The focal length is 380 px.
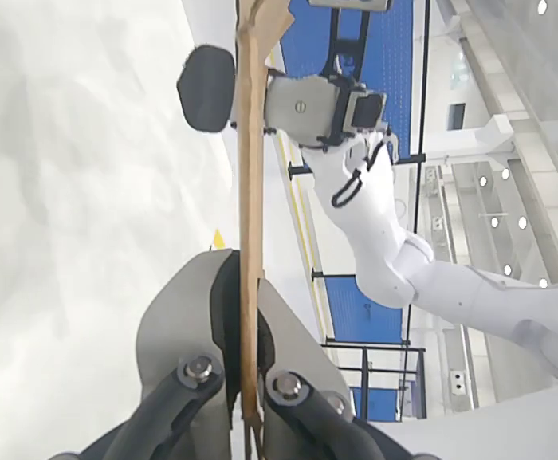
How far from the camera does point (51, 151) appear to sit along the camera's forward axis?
0.309m

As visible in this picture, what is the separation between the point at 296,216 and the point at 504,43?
4702 mm

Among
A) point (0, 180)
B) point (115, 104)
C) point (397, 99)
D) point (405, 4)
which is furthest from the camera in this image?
point (397, 99)

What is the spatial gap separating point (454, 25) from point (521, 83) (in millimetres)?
1342

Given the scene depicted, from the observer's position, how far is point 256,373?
0.344 feet

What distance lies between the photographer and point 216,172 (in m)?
0.650

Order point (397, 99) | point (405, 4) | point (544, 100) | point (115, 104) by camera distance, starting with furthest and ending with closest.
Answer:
point (544, 100)
point (397, 99)
point (405, 4)
point (115, 104)

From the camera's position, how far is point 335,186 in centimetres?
41.9

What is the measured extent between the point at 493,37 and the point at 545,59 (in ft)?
3.466

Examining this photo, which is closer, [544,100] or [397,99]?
[397,99]

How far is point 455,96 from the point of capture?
6.278 m

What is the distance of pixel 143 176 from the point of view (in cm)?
44.3

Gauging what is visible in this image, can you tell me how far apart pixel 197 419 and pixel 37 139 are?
0.302 m

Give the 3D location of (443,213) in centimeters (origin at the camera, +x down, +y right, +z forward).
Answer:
(-24.2, 246.9, 599.0)

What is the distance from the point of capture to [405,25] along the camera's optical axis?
2.721 m

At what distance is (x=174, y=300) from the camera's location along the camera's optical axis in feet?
0.350

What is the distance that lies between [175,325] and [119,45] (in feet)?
1.325

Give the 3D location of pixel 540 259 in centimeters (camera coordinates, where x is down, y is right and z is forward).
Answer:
(38.4, 342.7, 516.1)

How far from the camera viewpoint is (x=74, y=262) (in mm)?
324

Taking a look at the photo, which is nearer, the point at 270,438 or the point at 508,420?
the point at 270,438

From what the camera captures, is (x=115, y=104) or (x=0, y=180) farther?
(x=115, y=104)

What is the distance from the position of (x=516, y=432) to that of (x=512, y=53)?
22.856 ft

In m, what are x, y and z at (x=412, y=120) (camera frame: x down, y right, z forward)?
(-0.836, 1.028, 3.156)
